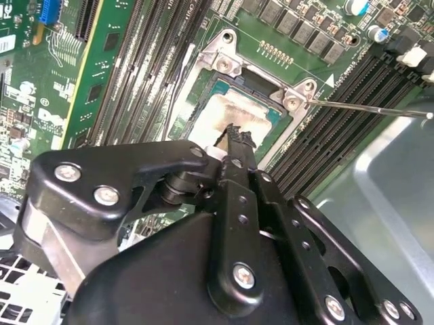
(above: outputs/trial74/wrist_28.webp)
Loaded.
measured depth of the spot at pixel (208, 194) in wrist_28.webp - 11 centimetres
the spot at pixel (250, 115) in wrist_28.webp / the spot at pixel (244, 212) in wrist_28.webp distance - 9 centimetres
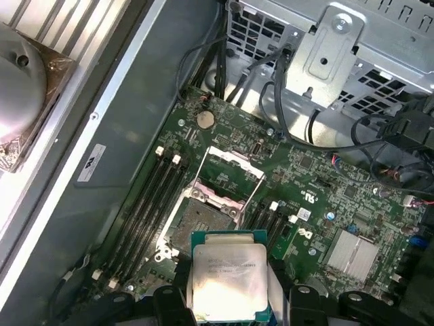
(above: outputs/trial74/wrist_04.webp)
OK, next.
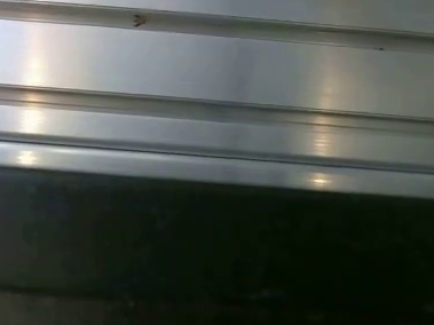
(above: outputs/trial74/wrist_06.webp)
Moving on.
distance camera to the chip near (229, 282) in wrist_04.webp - 15 centimetres
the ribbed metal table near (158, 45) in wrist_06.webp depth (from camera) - 21 centimetres
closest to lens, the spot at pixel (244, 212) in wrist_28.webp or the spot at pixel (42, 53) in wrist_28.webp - The spot at pixel (244, 212) in wrist_28.webp
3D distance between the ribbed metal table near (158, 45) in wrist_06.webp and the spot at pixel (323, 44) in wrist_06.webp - 8 centimetres
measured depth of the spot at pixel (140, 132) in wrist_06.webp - 20 centimetres
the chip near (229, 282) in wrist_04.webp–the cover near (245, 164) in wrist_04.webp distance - 16 centimetres
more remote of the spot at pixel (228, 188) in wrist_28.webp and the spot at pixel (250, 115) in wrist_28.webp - The spot at pixel (250, 115) in wrist_28.webp
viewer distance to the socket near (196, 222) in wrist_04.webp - 30 centimetres
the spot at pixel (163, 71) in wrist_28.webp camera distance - 15 centimetres
